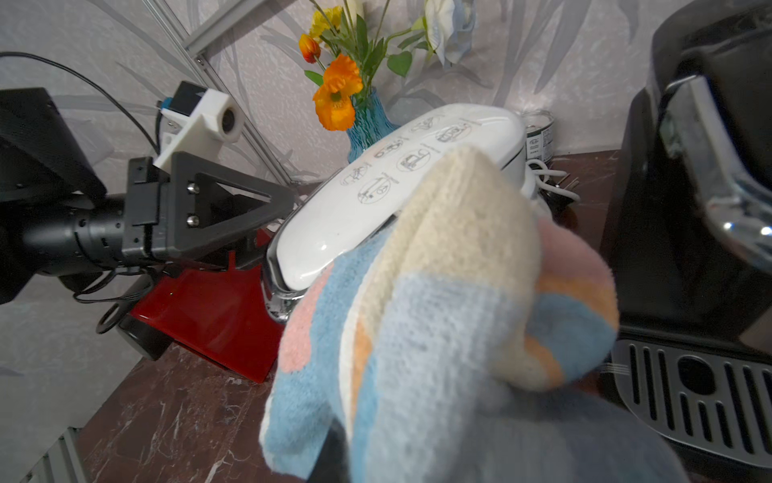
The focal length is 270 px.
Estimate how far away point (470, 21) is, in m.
0.317
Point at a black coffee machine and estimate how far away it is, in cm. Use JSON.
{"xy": [687, 234], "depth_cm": 13.4}
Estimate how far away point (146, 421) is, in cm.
47.6
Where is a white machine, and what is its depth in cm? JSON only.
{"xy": [363, 197], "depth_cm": 17.7}
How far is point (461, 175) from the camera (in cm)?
6.0
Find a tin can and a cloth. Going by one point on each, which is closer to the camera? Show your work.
Tin can: at (537, 119), depth ~ 45.0 cm
Cloth: at (443, 333), depth ~ 5.0 cm
Compare the depths: 5.0 < 45.0
Closer: cloth
